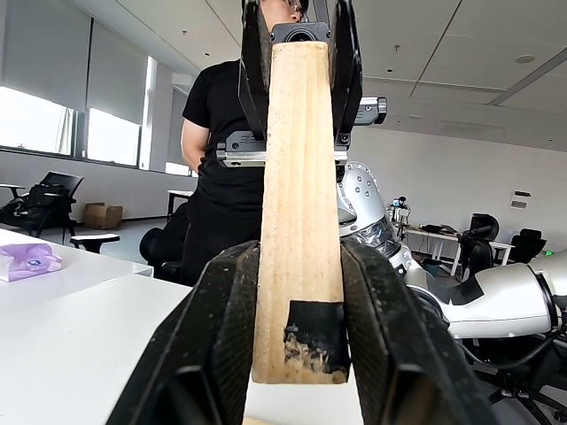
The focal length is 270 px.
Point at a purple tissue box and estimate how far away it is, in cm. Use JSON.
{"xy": [27, 260], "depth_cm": 63.8}
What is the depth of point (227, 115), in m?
0.866
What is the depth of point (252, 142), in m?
0.166
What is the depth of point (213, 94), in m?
0.877
